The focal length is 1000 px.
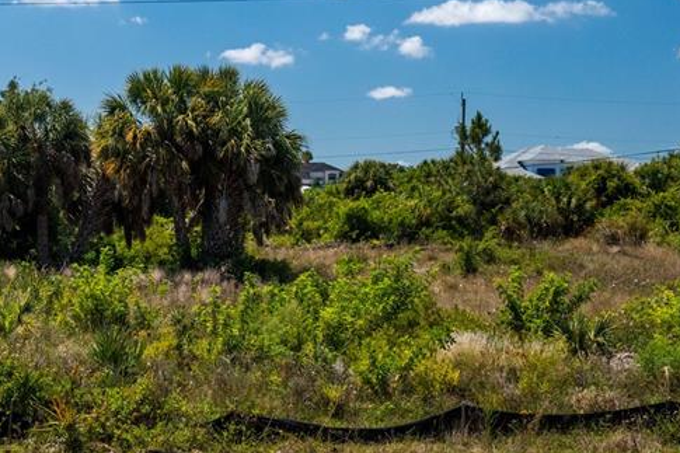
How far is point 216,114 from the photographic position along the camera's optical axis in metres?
24.7

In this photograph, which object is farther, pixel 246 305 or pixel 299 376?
pixel 246 305

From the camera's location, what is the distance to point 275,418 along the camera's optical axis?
10055mm

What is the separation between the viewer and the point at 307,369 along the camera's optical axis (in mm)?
11570

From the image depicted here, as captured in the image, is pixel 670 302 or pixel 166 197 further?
pixel 166 197

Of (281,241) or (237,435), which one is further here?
(281,241)

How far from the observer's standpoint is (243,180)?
24998mm

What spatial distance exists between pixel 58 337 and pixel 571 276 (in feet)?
55.6

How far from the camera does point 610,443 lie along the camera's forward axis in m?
10.1

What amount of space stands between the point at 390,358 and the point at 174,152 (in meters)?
14.3

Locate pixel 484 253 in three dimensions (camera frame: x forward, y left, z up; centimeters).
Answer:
(3025, -415, -78)

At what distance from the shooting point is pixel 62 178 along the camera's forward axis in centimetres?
2602

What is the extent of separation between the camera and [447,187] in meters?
41.5

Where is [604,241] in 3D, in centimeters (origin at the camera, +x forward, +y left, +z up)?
(3813, -947, -55)

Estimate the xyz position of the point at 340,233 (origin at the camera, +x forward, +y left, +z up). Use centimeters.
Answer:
(4023, 5, -28)

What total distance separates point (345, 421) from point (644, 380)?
3505 millimetres

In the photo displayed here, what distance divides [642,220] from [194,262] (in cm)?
2019

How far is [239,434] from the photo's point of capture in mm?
9894

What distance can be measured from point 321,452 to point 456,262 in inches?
762

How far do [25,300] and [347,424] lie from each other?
7050 mm

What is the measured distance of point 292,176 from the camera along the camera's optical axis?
2582 centimetres

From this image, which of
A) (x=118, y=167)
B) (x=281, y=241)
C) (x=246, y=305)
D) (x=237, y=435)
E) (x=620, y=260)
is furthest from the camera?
(x=281, y=241)

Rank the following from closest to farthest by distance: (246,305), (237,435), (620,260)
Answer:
1. (237,435)
2. (246,305)
3. (620,260)
